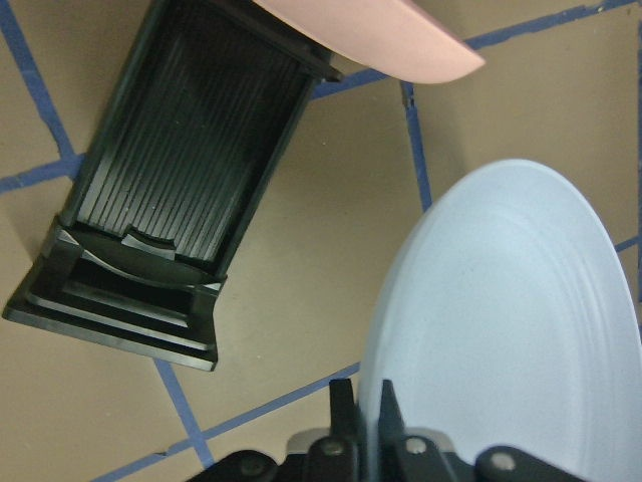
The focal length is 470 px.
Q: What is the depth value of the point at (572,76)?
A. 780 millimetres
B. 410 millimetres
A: B
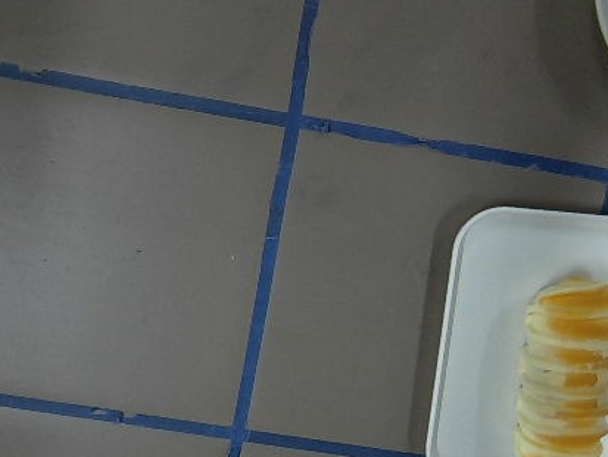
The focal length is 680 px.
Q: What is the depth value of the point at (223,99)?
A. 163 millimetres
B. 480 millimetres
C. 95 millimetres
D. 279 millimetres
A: B
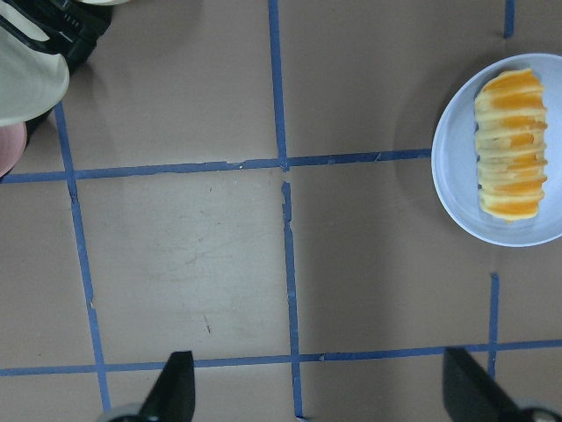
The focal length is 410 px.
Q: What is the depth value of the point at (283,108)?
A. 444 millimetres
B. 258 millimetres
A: A
